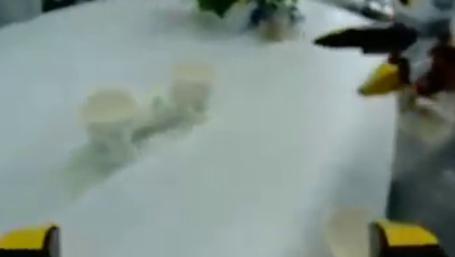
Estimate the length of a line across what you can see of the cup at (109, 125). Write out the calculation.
Actual size: about 9.6 cm
Edge pixels: (109, 89), (109, 162)
Size in the image = 162 - 89 = 73 px
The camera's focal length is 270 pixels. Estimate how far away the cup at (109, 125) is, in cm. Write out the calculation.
Depth = focal length * actual size / size in the image = 270 * 9.6 / 73 = 35.5 cm
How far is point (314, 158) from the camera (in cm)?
40.9
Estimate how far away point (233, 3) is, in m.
0.79
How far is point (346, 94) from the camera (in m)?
0.61
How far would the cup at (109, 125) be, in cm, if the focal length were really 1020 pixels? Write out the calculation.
Depth = focal length * actual size / size in the image = 1020 * 9.6 / 73 = 134.1 cm
